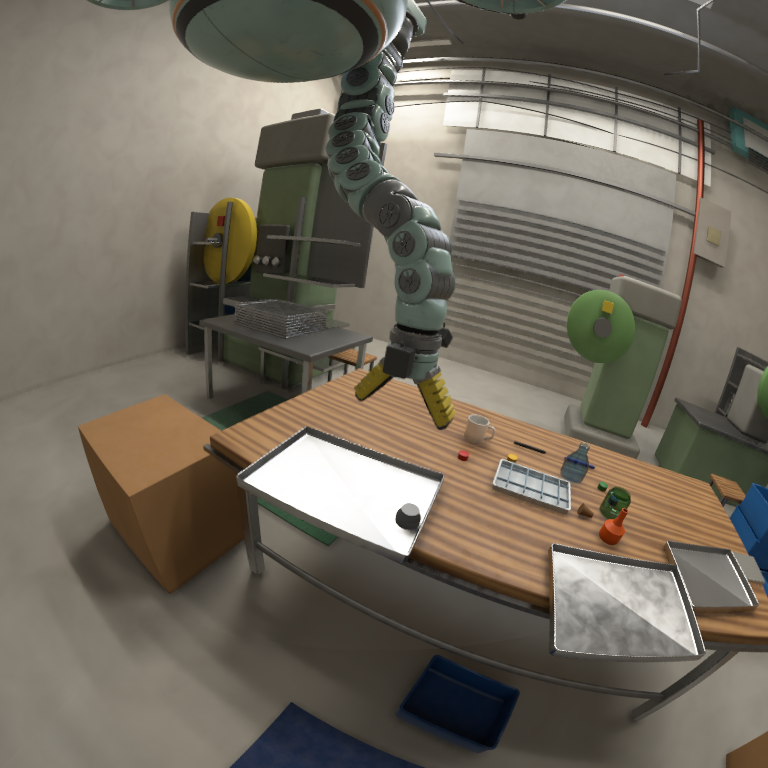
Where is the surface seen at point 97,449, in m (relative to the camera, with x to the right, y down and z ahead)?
(-1.199, 0.274, 1.045)

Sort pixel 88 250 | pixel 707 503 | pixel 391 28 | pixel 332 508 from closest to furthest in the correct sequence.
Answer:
pixel 391 28 → pixel 332 508 → pixel 707 503 → pixel 88 250

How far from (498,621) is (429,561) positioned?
0.96m

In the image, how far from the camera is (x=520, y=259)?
4254 millimetres

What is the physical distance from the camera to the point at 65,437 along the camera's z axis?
182.4 cm

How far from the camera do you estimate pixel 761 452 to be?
1.88 meters

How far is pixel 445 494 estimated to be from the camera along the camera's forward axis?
3.297ft

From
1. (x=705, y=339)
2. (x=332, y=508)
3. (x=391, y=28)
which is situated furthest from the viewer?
(x=705, y=339)

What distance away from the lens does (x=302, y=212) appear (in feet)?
9.04

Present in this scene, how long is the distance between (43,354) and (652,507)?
4916mm

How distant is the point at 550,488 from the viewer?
1.08 metres

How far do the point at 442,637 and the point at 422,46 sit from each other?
7044 millimetres

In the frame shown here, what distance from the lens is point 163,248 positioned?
131.08 inches

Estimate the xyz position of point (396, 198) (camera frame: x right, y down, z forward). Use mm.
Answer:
(16, -232, 381)

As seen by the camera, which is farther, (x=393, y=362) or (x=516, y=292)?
(x=516, y=292)

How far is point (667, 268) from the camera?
3410 millimetres

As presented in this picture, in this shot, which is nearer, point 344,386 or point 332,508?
point 332,508

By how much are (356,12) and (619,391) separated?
3582 mm

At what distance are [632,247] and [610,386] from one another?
2275 mm

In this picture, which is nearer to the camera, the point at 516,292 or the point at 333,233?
the point at 333,233

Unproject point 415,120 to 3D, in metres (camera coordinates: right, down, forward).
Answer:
(0.520, -4.346, 4.406)

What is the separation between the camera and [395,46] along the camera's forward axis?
435 mm

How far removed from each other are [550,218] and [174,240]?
4.98 m
